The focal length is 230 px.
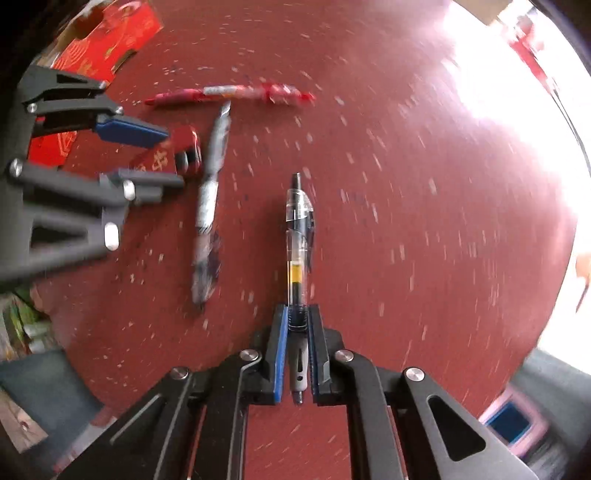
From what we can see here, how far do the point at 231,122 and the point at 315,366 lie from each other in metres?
0.151

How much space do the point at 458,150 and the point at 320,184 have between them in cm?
11.6

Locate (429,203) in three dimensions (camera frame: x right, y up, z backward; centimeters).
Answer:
(8.7, 3.3, -13.2)

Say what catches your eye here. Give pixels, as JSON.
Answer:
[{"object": "clear pen", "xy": [298, 240]}]

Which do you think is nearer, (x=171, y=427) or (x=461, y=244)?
(x=171, y=427)

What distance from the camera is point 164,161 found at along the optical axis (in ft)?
0.388

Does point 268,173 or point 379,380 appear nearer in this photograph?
point 379,380

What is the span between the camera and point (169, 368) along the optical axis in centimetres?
13.7

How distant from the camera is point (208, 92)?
0.124 m

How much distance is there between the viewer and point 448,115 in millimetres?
129

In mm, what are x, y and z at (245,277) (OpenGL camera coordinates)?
(-32, -15, -135)

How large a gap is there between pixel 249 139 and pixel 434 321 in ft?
0.573

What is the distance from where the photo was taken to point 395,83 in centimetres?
13.0

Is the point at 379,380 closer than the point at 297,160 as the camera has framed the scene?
Yes

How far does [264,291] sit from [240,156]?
0.286 ft

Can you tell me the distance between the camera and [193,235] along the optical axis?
5.33 inches

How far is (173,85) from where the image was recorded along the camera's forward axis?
13.3 cm

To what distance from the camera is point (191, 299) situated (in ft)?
0.446
